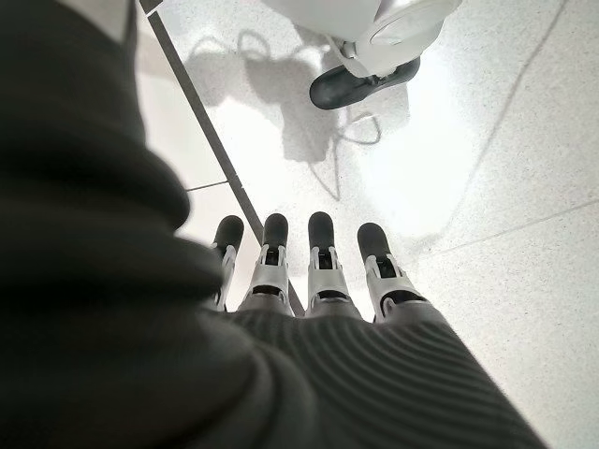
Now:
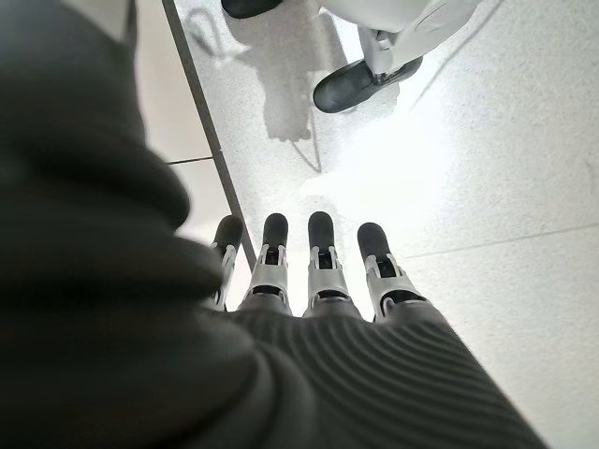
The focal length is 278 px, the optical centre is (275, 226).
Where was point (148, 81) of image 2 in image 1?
[159, 121]
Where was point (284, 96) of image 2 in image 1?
[287, 113]
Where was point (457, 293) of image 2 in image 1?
[508, 282]
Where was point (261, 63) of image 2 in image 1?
[260, 86]
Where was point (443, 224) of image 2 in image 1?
[476, 209]
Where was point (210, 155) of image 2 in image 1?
[225, 180]
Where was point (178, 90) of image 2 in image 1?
[188, 125]
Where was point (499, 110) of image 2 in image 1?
[510, 82]
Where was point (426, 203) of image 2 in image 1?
[452, 190]
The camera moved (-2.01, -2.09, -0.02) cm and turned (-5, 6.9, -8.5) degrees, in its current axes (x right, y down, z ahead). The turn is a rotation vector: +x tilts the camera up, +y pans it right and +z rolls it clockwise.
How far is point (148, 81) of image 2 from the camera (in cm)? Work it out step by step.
In image 1: (159, 121)
Lens distortion: small
With the camera's turn undone = (159, 121) rotated by (5, -6.9, 8.5) degrees = (132, 65)
Shift in x = 132 - 148 = -16 px
Pixels from centre = 132 - 275 = -143 px
Depth = (focal length · move right - pixels from centre · move ahead) / shift = (278 · (-2.01) - (-143) · (-0.02)) / (-16) = (-558.78 - 2.86) / (-16) = -561.64 / (-16) = 35.1 cm
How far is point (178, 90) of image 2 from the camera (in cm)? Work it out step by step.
In image 1: (188, 125)
Lens distortion: small
With the camera's turn undone = (188, 125) rotated by (5, -6.9, 8.5) degrees = (165, 76)
Shift in y = 76 - 90 = -14 px
Pixels from centre = 76 - 226 = -150 px
Depth = (focal length · move down - pixels from centre · move ahead) / shift = (278 · (-2.09) - (-150) · (-0.02)) / (-14) = (-581.02 - 3) / (-14) = -584.02 / (-14) = 41.7 cm
